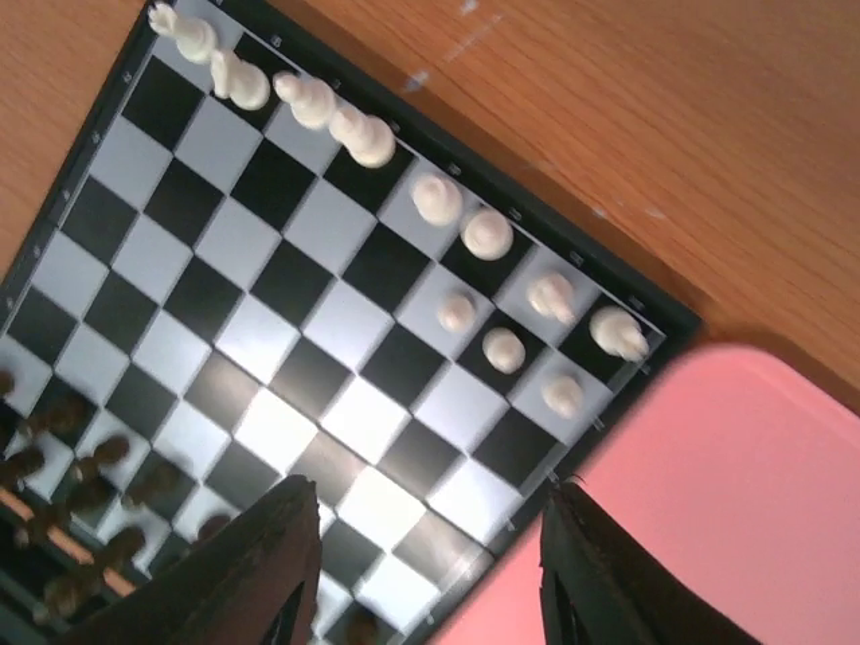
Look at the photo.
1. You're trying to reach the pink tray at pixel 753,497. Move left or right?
right
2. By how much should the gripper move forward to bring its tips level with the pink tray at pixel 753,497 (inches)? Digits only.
4.5
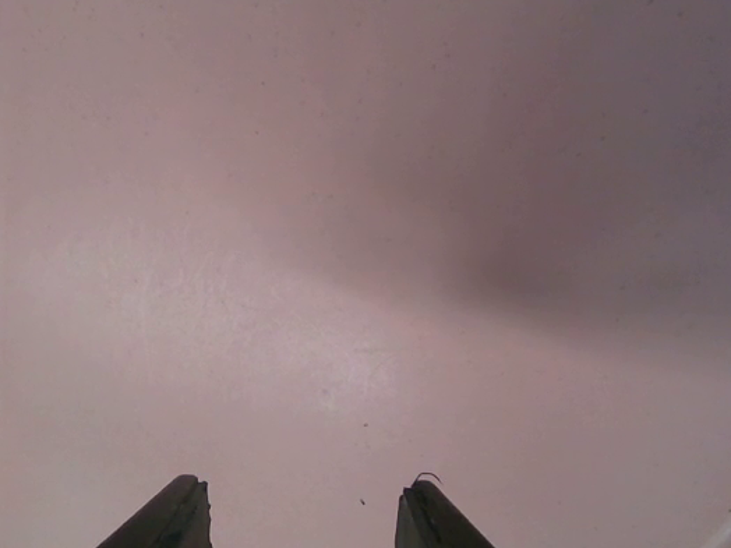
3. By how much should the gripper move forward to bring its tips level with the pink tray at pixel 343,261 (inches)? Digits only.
2.0
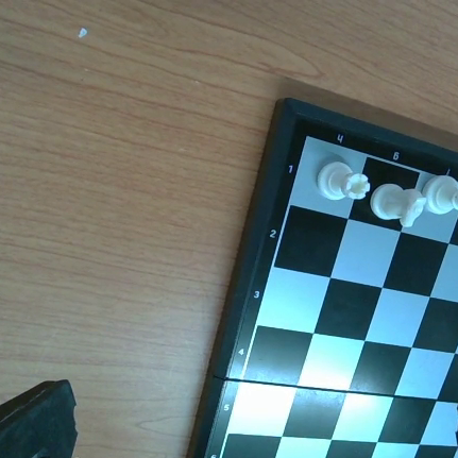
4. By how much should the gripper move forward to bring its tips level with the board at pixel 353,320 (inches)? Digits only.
4.6
